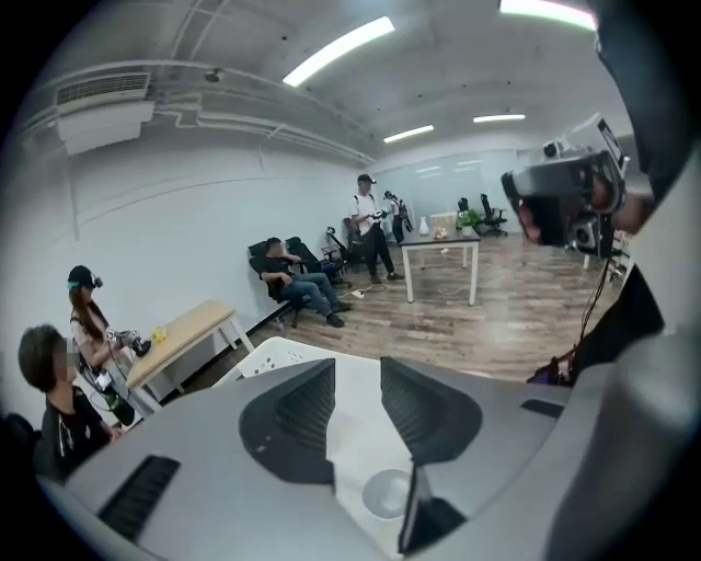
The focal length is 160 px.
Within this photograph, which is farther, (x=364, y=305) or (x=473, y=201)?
(x=473, y=201)

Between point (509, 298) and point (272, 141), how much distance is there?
422.2 centimetres

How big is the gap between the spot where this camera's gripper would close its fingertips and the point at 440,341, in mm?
1518

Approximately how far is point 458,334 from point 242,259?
8.869ft

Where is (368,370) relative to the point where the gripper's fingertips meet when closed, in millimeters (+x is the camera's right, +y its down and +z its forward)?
(10, 69, 94)

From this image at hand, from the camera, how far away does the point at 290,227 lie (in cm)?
270.9

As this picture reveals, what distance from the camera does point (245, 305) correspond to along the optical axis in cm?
206.4

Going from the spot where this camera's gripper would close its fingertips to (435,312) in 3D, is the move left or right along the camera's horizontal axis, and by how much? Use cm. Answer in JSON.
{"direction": "right", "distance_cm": 87.3}

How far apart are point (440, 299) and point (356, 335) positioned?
110.6 centimetres

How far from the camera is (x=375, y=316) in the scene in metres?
1.933

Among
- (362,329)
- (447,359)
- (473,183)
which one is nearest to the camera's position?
(447,359)

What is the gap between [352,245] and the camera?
361.5 centimetres

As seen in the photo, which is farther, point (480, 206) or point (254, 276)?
point (480, 206)

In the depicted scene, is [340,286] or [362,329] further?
[340,286]

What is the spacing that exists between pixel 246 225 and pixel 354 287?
1.928m

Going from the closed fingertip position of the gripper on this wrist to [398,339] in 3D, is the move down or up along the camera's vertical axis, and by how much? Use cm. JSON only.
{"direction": "down", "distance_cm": 51.8}

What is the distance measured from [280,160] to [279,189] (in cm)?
57.4

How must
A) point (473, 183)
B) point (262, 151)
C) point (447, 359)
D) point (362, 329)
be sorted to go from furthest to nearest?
point (473, 183) > point (262, 151) > point (362, 329) > point (447, 359)

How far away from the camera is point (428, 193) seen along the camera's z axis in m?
4.269

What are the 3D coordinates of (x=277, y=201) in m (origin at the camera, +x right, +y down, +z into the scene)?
(-1.287, -1.303, 2.460)

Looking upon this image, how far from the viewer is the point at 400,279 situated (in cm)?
265.7

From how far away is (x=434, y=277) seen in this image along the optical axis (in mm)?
2429

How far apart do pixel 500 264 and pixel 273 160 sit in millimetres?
4188

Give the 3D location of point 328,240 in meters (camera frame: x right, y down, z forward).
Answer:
(-0.593, -0.851, 3.543)

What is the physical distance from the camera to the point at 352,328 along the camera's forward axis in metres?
1.825

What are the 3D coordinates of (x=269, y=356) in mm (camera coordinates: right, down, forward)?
(-159, 145, 274)

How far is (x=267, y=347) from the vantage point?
0.899 feet
